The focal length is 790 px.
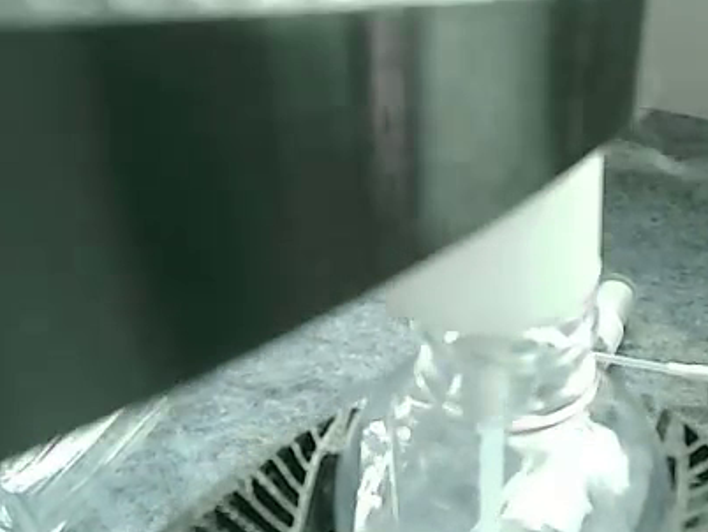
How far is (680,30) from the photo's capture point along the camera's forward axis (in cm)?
41.5

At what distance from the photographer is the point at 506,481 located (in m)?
0.090

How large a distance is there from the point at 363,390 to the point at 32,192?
9.84 inches

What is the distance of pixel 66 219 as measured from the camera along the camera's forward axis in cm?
4.2

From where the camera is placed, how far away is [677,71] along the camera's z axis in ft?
1.404

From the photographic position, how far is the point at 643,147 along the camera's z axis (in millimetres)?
408

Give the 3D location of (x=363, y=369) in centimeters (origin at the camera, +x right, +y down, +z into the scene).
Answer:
(0.4, 3.8, 29.5)

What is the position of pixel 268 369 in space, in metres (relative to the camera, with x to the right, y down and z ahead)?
(-0.032, 0.038, 0.300)

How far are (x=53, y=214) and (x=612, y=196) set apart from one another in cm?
36.2

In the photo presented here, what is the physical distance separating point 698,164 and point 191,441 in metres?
0.277

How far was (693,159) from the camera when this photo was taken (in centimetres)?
39.3

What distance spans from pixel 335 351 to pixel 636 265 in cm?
13.4

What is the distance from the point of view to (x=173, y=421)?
0.282 metres

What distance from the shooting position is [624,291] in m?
0.293
